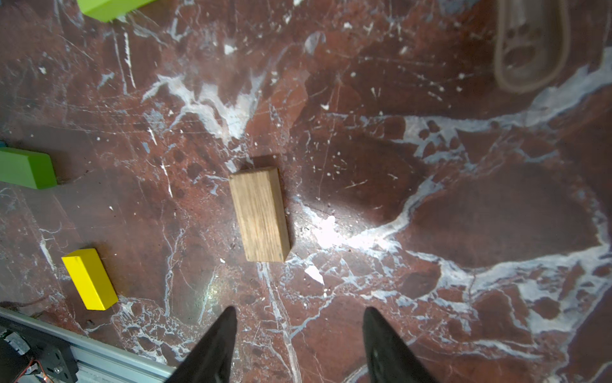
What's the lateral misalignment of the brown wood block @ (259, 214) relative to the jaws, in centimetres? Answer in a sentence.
In the left-right direction, the brown wood block @ (259, 214) is displaced from the claw by 3 centimetres left.
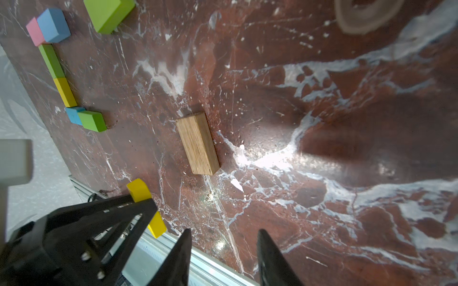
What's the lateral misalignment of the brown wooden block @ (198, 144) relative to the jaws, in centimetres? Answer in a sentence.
In the left-right direction, the brown wooden block @ (198, 144) is displaced from the claw by 3 centimetres left.
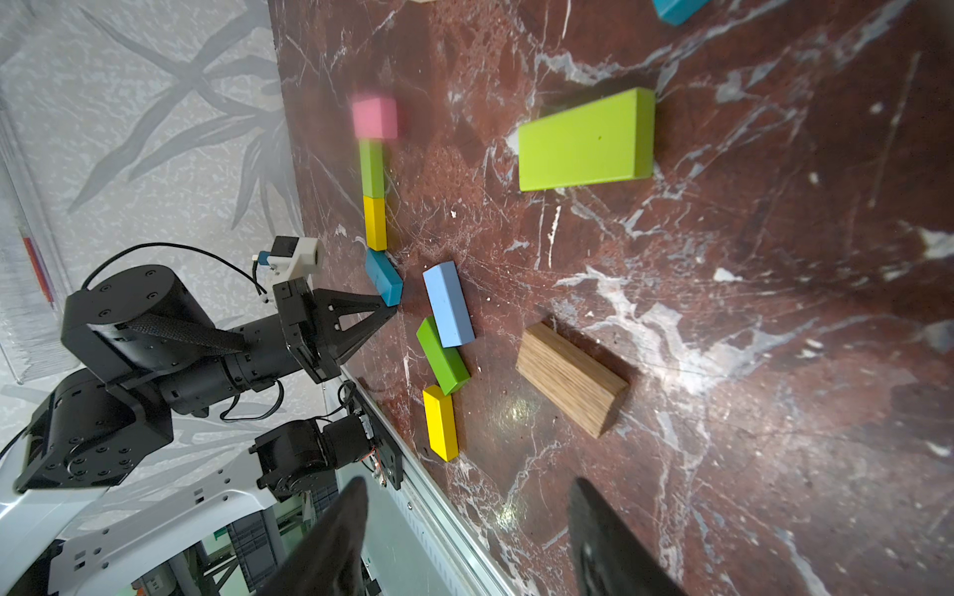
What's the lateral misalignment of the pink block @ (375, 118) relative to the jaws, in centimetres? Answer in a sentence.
In the left-right direction, the pink block @ (375, 118) is displaced from the claw by 8 centimetres left.
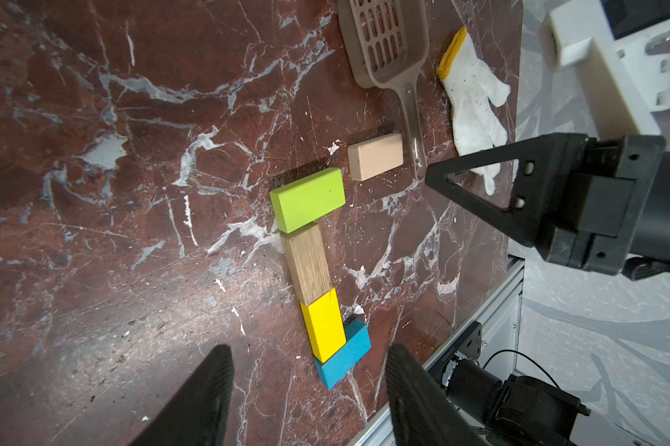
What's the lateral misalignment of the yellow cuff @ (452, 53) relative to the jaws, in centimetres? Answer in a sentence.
In the left-right direction, the yellow cuff @ (452, 53) is displaced from the claw by 16 centimetres right.
